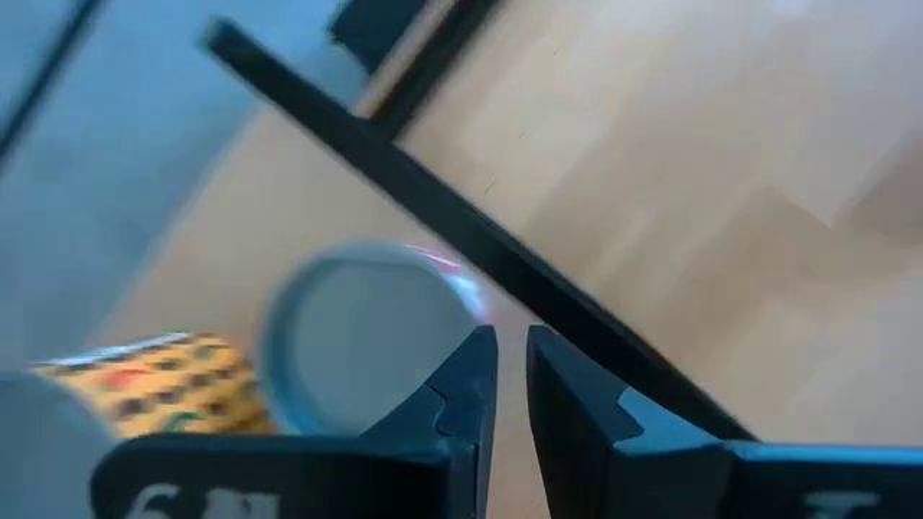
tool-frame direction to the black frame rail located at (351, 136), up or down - Up
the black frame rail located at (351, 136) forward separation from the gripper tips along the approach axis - 35 mm
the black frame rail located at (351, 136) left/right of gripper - Left
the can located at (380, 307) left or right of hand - Left
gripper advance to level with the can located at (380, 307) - 32 mm
